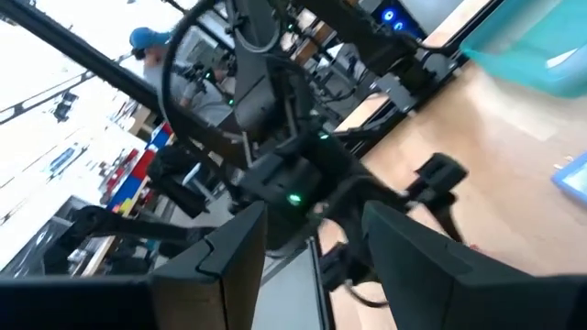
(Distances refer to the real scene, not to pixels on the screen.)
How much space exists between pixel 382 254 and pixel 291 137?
0.540 ft

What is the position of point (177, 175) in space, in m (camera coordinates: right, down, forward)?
(-1.089, 0.119, 2.824)

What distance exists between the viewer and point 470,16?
620 mm

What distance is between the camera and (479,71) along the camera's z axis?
0.52m

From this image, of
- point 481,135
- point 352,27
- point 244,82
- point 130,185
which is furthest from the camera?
point 130,185

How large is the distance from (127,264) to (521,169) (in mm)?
3968

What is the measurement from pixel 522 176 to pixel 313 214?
299 millimetres

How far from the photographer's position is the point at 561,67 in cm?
34.9

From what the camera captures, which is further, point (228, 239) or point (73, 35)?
point (73, 35)

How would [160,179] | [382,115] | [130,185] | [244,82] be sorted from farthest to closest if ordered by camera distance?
[130,185]
[160,179]
[382,115]
[244,82]

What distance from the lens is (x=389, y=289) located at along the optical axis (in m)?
0.09

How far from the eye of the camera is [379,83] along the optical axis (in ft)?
2.32

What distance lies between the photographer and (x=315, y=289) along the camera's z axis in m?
0.54

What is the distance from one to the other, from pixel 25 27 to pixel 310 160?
22.03 inches

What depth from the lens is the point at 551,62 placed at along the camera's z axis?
0.41 metres

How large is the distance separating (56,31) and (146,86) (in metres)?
0.16

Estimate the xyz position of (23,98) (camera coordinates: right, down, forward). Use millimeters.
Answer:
(-2812, -675, 3088)

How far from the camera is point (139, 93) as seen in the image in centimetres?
54.7

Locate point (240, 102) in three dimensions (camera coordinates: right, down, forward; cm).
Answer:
(-4.8, -5.7, 28.1)

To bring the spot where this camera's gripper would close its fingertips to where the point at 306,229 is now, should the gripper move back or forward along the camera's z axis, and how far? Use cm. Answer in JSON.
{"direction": "forward", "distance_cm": 12.0}

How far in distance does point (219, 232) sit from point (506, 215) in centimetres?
38.8

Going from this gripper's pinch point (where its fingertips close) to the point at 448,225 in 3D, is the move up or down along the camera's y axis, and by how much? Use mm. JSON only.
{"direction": "down", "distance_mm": 39}

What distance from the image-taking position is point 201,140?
23.81 inches

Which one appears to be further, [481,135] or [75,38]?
[75,38]

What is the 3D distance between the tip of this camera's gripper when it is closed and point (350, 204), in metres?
0.13

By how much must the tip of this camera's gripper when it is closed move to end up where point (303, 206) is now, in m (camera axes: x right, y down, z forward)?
(-0.002, 0.014, 0.114)

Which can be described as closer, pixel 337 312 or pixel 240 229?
pixel 240 229
